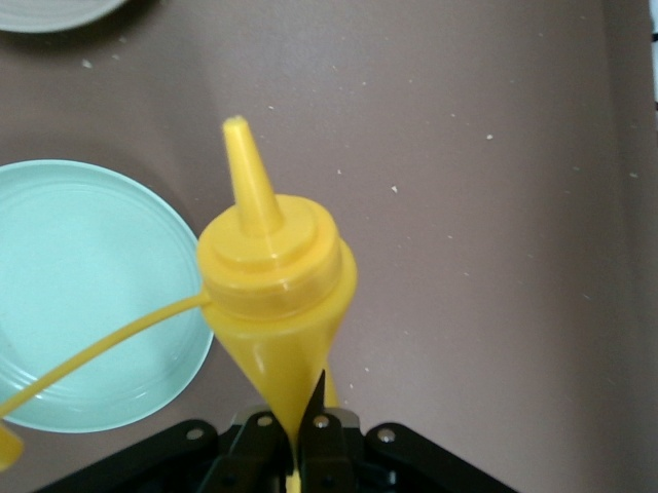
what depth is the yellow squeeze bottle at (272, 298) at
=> Approximately 0.129 meters.
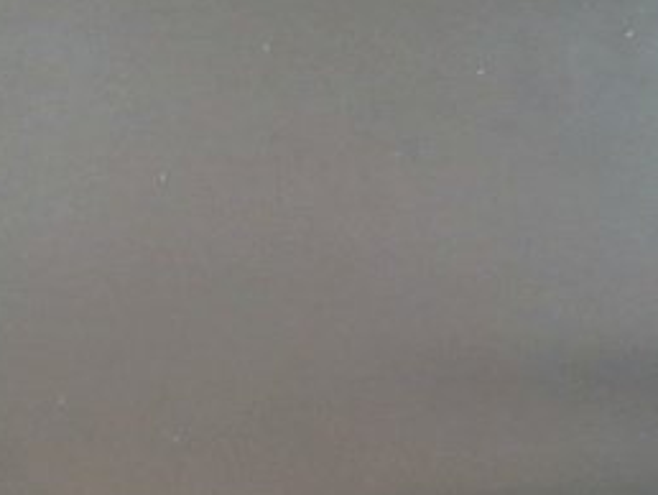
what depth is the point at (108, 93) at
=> Approximately 0.475 meters.
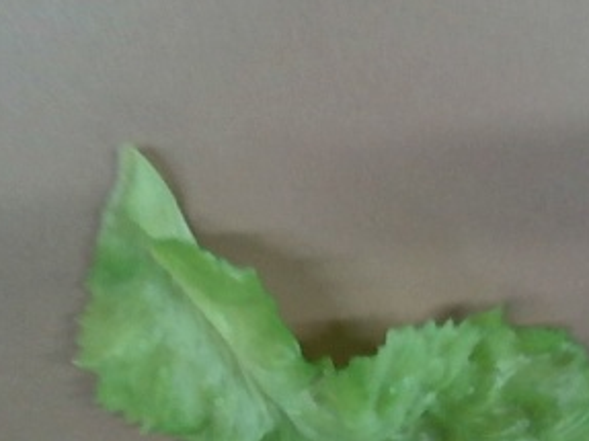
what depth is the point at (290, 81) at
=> Approximately 0.202 meters.
